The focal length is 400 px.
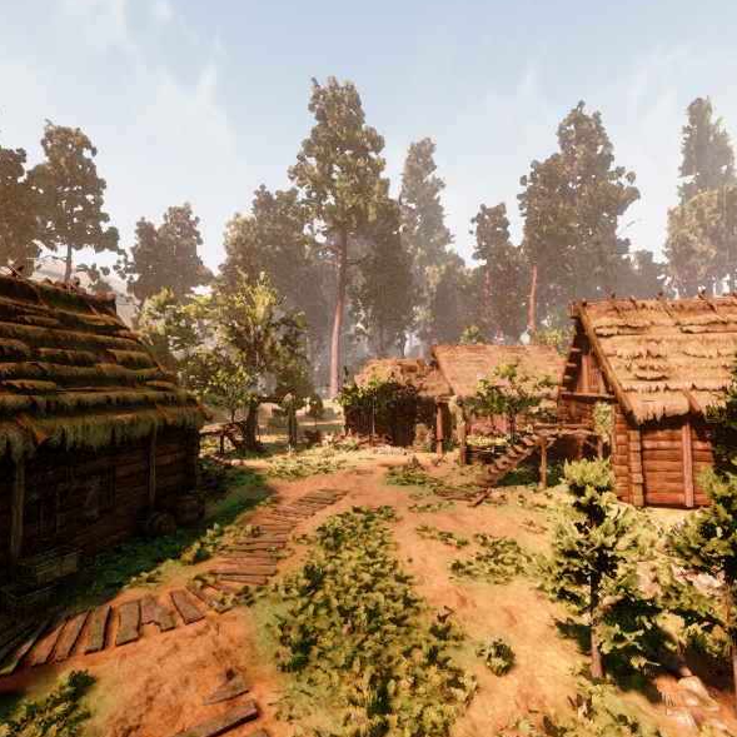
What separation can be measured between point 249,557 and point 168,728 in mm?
4778

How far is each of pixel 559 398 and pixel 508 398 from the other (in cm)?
509

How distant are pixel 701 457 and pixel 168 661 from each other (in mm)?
16509

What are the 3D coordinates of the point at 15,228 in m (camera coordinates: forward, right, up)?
(44.29, -38.38, 15.27)

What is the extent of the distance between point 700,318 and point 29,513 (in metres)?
23.1

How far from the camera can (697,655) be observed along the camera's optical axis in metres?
7.91

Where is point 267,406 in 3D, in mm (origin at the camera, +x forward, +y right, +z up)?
(58240, -14607, -5406)

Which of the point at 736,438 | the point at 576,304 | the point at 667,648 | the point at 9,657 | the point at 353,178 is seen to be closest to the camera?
the point at 9,657

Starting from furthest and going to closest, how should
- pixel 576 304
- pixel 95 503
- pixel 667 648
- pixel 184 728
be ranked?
pixel 576 304, pixel 95 503, pixel 667 648, pixel 184 728

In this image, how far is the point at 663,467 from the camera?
13.9 meters

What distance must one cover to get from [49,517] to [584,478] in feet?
37.8

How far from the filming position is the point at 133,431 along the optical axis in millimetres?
11493

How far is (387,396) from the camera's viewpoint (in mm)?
27901

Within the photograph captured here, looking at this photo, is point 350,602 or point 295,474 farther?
point 295,474

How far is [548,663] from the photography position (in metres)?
7.13

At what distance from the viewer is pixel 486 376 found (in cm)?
3489

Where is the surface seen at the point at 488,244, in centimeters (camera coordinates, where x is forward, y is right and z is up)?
(7454, 2260, 2328)

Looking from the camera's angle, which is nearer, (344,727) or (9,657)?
(344,727)

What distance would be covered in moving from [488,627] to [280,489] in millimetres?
10723

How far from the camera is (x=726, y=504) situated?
21.0 ft

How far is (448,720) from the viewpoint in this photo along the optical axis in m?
5.95

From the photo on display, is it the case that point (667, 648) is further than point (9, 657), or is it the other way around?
point (667, 648)

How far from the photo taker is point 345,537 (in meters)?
11.5
